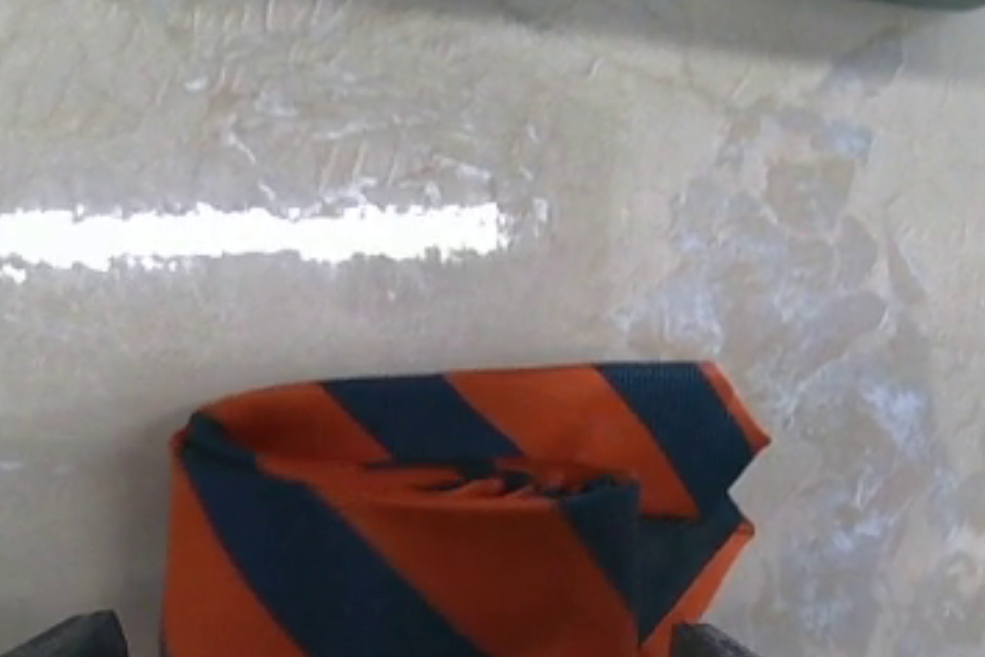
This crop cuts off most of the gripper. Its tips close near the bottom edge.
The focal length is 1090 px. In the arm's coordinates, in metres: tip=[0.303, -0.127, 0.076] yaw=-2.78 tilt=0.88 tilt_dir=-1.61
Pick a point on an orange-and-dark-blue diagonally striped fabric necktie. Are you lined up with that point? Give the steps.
Orange-and-dark-blue diagonally striped fabric necktie: pixel (437, 569)
Spot straight below the gripper: (357, 627)
Offset right in the image ≈ 0.011 m
Offset up in the image ≈ 0.009 m
Image right, in the arm's axes = (cos(yaw), sin(yaw)) = (cos(-2.78), sin(-2.78)) = (-0.935, -0.354)
Image up, in the arm's axes = (-sin(yaw), cos(yaw)) = (0.354, -0.935)
Move = offset right × image right + offset up × image up = 0.011 × (-0.935, -0.354) + 0.009 × (0.354, -0.935) = (-0.007, -0.012) m
Goal = tip + move = (0.303, -0.127) + (-0.007, -0.012) = (0.296, -0.139) m
Distance to move = √((-0.007)² + (-0.012)²) = 0.014 m
Lined up (within 0.02 m)? 0.014 < 0.02, so yes
